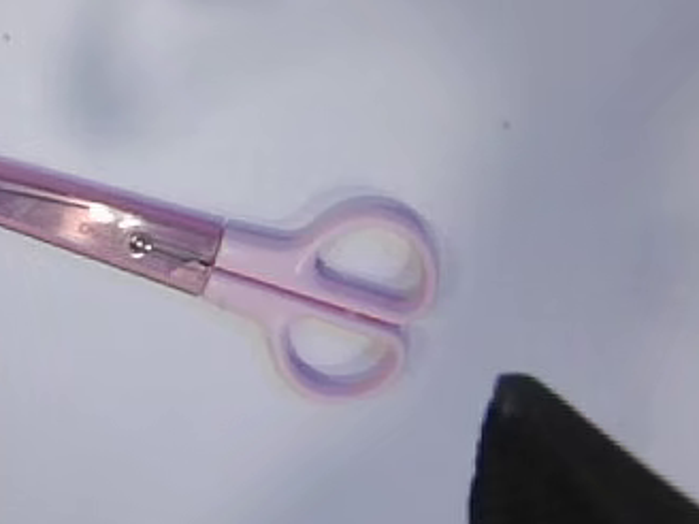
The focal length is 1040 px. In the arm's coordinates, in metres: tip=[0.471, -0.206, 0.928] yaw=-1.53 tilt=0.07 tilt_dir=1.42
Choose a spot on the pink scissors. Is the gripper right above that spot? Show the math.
Pink scissors: at (203, 254)
Spot straight below the gripper: (232, 70)
Error right in the picture ≈ -0.007 m
Error up in the picture ≈ -0.044 m
Picture right, in the arm's axes = (cos(yaw), sin(yaw)) = (cos(-1.53), sin(-1.53)) = (0.041, -0.999)
Picture up, in the arm's axes = (-sin(yaw), cos(yaw)) = (0.999, 0.041)
Move = error right × picture right + error up × picture up = -0.007 × (0.041, -0.999) + (-0.044) × (0.999, 0.041) = (-0.044, 0.005) m
Goal = tip + move = (0.471, -0.206) + (-0.044, 0.005) = (0.427, -0.201) m
Length of the move = √((-0.044)² + 0.005²) = 0.044 m
Lined up (within 0.02 m)? 0.044 ≥ 0.02, so no
